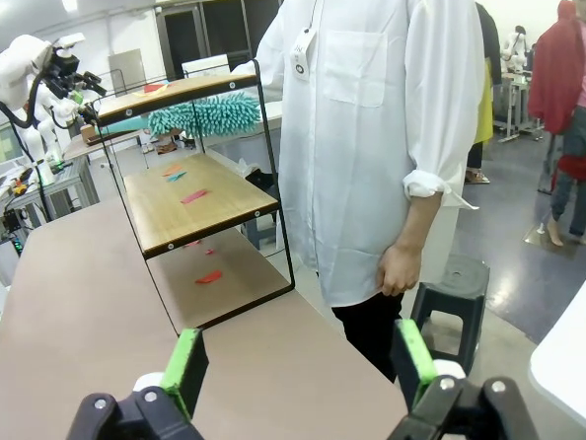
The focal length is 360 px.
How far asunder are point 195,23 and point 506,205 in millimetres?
6018

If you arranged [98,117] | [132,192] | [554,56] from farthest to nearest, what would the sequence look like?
1. [554,56]
2. [132,192]
3. [98,117]

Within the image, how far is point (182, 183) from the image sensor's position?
64.4 centimetres

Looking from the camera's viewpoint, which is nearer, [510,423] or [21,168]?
[510,423]

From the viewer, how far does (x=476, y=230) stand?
6.851ft

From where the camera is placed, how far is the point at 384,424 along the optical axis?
342mm

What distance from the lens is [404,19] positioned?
1.632 ft

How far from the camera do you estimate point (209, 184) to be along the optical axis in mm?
616

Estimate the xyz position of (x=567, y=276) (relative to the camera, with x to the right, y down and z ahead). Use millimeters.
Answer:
(1517, 297, 1518)

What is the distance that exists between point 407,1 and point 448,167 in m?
0.28

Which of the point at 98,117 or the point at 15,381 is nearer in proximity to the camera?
the point at 98,117

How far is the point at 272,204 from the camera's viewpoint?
1.665 feet

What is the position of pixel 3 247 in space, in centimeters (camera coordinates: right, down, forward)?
(-212.2, 18.1, 197.6)

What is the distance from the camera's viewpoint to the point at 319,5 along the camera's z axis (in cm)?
59.0

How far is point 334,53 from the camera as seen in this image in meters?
0.59

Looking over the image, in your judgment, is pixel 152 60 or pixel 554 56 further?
pixel 152 60

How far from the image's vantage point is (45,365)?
1.507 feet

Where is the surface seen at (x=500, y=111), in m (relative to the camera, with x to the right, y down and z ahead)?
(2.609, -1.370, 3.786)

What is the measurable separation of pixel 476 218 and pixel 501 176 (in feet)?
2.91

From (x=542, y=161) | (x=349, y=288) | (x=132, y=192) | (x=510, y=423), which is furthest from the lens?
(x=542, y=161)

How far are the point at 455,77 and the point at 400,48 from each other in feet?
0.34

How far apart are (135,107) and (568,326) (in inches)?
25.80

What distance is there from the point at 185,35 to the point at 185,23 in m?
0.23
